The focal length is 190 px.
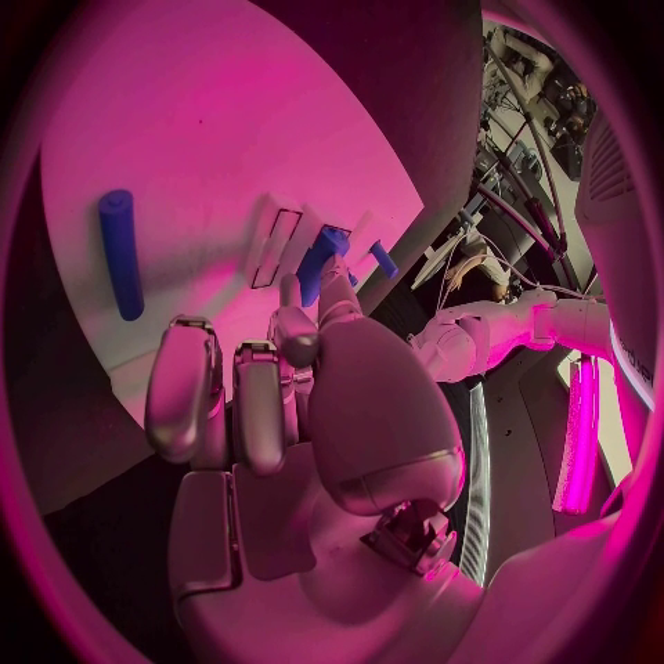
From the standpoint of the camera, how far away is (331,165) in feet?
0.343

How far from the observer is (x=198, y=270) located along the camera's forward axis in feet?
0.313

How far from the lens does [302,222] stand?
114 millimetres

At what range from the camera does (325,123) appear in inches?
3.10

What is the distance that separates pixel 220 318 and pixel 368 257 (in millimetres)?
206

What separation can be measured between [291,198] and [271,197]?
16 mm

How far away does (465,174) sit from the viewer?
0.921ft

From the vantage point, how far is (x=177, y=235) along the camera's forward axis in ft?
0.231

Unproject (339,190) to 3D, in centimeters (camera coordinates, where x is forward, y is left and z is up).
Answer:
(12.7, -0.9, 8.6)

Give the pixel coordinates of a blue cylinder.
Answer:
(121,253)

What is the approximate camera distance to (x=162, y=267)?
7.5cm

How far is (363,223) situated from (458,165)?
0.242 meters

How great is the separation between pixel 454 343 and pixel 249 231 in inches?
12.42

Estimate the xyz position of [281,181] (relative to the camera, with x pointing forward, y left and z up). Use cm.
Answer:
(9.2, 2.6, 6.8)

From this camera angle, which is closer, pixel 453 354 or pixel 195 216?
pixel 195 216

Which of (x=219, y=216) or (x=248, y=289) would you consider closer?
(x=219, y=216)

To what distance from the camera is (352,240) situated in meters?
0.189

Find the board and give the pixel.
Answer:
(209,125)

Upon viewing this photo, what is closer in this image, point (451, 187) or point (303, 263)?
point (303, 263)
